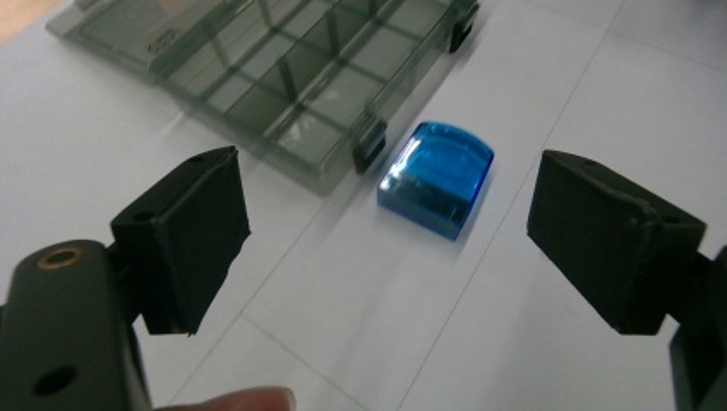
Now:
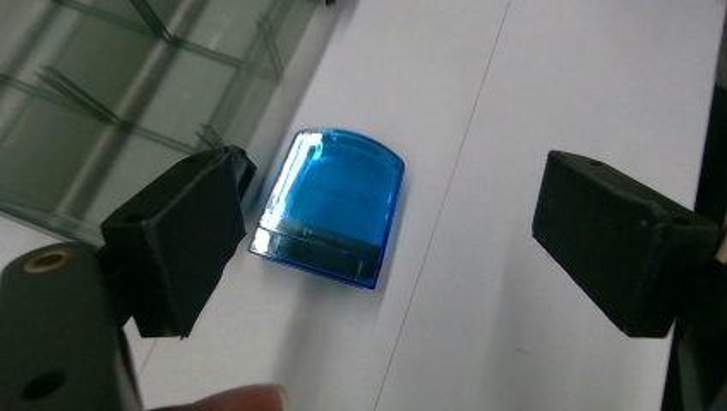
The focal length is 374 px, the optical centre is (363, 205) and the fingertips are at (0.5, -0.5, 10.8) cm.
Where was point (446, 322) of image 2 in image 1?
[509, 276]
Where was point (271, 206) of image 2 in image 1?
[397, 163]
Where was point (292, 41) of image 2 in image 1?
[422, 72]
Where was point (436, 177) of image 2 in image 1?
[514, 175]
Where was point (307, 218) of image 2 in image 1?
[420, 175]
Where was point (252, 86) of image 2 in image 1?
[391, 96]
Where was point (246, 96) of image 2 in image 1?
[386, 102]
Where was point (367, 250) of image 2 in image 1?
[460, 202]
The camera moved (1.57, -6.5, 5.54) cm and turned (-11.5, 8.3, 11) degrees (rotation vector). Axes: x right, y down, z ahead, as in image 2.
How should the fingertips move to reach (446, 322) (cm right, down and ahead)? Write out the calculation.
Match in image 1: (509, 276)
Lens distortion: small
With the camera's turn undone = (509, 276) rotated by (11.5, -8.3, -11) degrees = (452, 177)
Shift in y = 177 - 322 = -145 px
Pixels from centre = 177 - 205 = -28 px
Depth = (focal length · move down - pixels from centre · move ahead) / shift = (374 · (-6.5) - (-28) · 5.54) / (-145) = (-2431 - (-155.12)) / (-145) = -2275.88 / (-145) = 15.7 cm
Right of the camera = (x - centre x) · depth / focal length = (446 - 363) · 15.7 / 374 = 3.5 cm
Down from the camera = (y - centre y) · depth / focal length = (322 - 205) · 15.7 / 374 = 4.9 cm
Offset = (right, down, depth) - fingertips = (3.5, 4.9, 15.7) - (0.5, -0.5, 10.8) = (3.0, 5.4, 4.9) cm
If I closed now, would that point be between the fingertips? no
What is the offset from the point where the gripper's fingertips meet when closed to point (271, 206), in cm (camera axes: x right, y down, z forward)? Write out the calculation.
Match in image 1: (397, 163)
Lens distortion: small
With the camera's turn undone = (397, 163) rotated by (11.5, -8.3, -11) degrees = (327, 84)
Shift in y = 84 - 206 = -122 px
Pixels from centre = 84 - 205 = -121 px
Depth = (focal length · move down - pixels from centre · move ahead) / shift = (374 · (-6.5) - (-121) · 5.54) / (-122) = (-2431 - (-670.34)) / (-122) = -1760.66 / (-122) = 14.4 cm
Right of the camera = (x - centre x) · depth / focal length = (271 - 363) · 14.4 / 374 = -3.5 cm
Down from the camera = (y - centre y) · depth / focal length = (206 - 205) · 14.4 / 374 = 0.0 cm
Offset = (right, down, depth) - fingertips = (-3.5, 0.0, 14.4) - (0.5, -0.5, 10.8) = (-4.0, 0.5, 3.6) cm
If I closed now, would that point be between the fingertips? no
